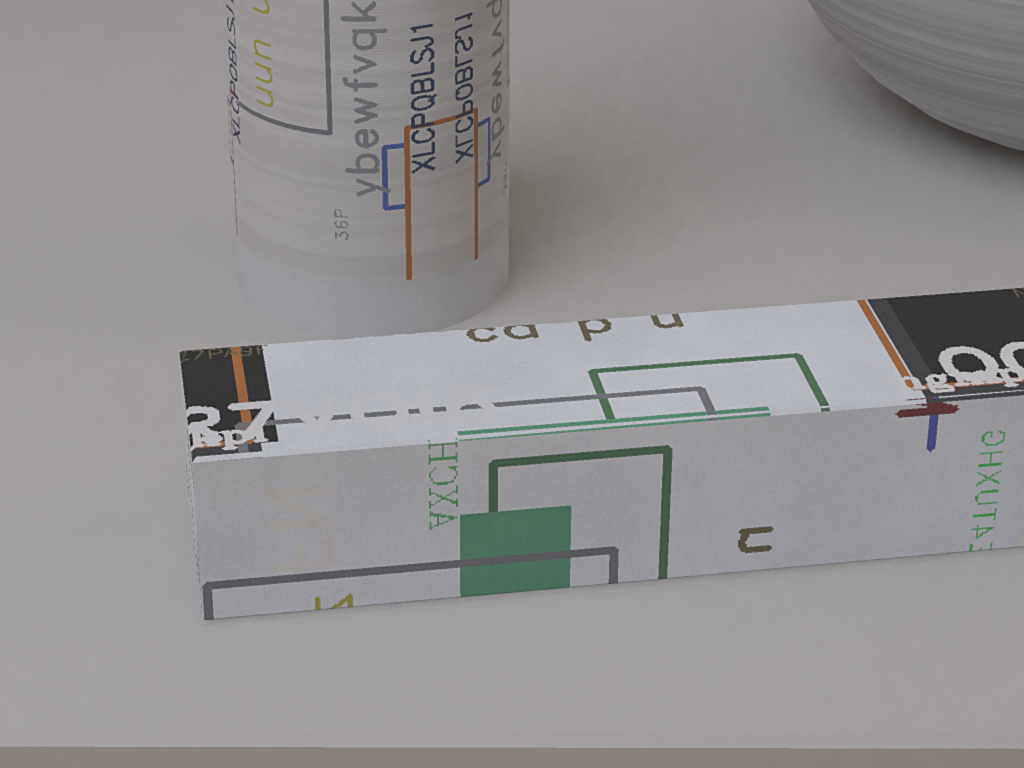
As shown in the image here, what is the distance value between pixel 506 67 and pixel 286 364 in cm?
11.6

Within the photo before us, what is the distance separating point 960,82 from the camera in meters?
0.672

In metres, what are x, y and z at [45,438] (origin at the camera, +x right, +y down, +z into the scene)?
(-0.103, 0.012, 0.583)

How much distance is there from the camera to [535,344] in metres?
0.543

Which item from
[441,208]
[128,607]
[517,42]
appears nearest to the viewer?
[128,607]

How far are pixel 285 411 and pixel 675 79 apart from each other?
0.270m

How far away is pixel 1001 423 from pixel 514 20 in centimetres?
30.5

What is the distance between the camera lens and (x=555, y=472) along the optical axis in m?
0.519

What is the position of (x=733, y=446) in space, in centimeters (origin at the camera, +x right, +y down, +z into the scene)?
(4.4, 1.2, 52.3)

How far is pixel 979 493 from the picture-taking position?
1.766 ft

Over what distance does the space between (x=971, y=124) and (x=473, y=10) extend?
0.536 ft

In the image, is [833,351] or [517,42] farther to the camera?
[517,42]

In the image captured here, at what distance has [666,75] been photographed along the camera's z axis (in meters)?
0.759

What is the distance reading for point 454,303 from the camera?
2.055ft

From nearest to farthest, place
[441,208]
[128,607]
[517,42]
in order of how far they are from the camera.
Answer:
[128,607], [441,208], [517,42]

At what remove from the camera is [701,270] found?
0.654 m

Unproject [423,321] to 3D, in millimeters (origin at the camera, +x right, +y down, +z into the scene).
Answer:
(-21, -15, 624)

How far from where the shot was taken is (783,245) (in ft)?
2.187

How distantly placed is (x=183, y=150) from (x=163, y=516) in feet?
0.598

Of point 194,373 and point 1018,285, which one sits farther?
point 1018,285

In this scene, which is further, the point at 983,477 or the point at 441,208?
the point at 441,208

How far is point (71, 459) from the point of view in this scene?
22.66 inches

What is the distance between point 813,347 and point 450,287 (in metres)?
0.112
